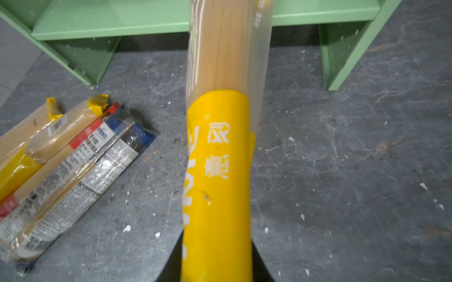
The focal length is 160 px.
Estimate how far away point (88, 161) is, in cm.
25.3
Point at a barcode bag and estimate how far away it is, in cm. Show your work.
Position in the image: (54, 141)
Endpoints: (38, 131), (56, 152)
Apparent span = sqrt((56 - 38)**2 + (152 - 131)**2) = 28 px
Real span ~ 5.4 cm
Depth = focal length * real span / apparent span = 160 * 5.4 / 28 = 30.9 cm
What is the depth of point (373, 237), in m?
0.190
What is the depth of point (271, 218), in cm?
21.6
